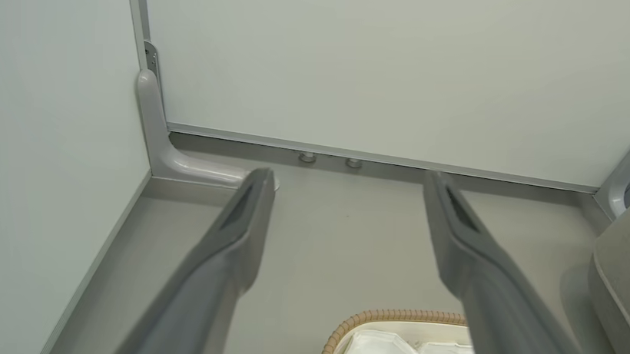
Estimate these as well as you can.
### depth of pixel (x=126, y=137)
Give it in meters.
It's roughly 0.517 m from the lens.

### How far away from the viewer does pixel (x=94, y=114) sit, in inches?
Pixel (x=94, y=114) sits about 16.9 in away.

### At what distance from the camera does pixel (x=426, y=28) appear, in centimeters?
Approximately 57.7 cm.

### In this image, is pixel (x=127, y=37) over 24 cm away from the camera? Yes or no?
yes

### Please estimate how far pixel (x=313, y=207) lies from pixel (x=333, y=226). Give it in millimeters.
My estimate is 55 mm.

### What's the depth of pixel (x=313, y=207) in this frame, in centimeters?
Somewhere near 72.5 cm.

